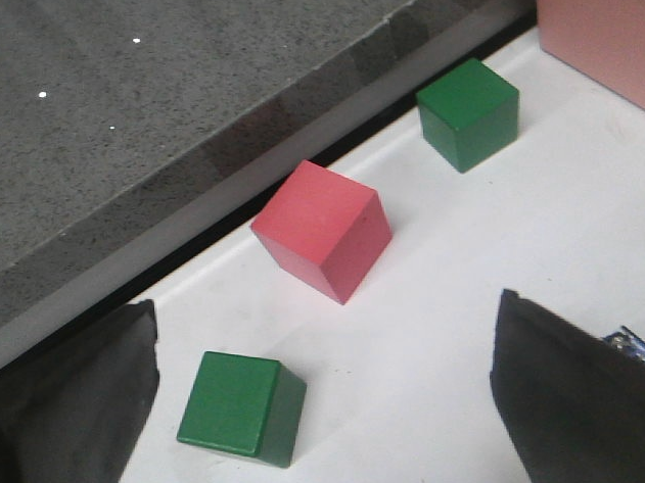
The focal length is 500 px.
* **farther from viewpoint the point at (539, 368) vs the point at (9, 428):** the point at (539, 368)
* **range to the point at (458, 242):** 33.6 cm
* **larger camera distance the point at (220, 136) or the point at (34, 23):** the point at (34, 23)
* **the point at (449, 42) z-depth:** 36.8 cm
